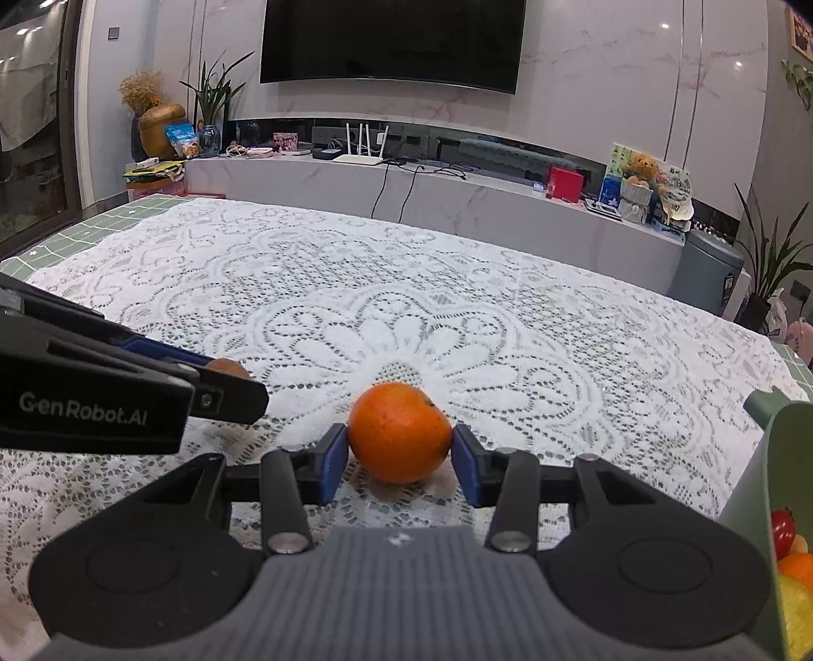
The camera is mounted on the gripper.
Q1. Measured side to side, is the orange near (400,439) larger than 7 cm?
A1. nope

